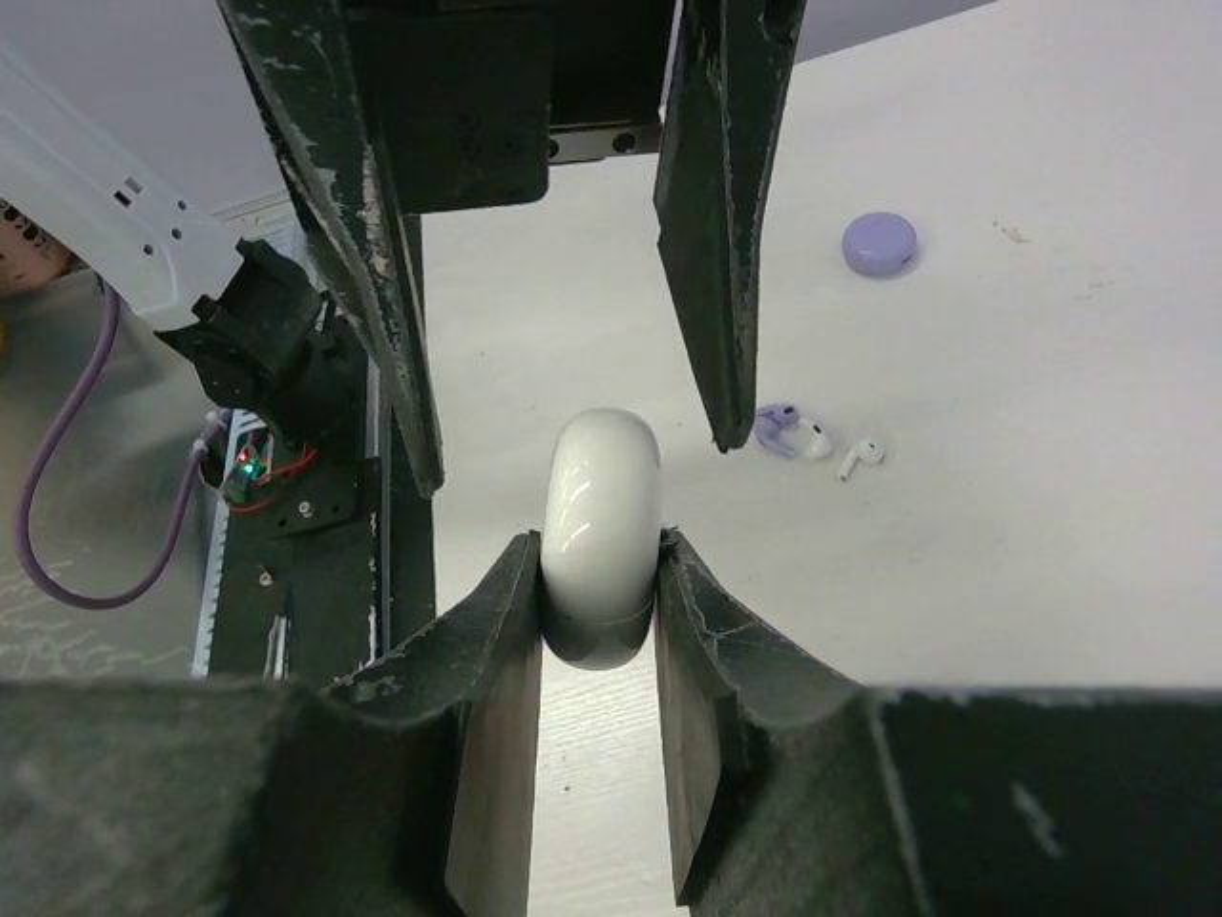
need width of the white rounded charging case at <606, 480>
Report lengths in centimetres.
About 1.9 centimetres
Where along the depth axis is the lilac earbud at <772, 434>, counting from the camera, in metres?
About 0.467 metres
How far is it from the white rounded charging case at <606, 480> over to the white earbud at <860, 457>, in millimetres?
About 355 millimetres
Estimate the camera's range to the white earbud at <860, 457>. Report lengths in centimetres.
About 44.6 centimetres
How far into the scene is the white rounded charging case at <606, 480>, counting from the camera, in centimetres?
About 12.3 centimetres
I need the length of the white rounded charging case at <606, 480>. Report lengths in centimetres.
About 4.5 centimetres
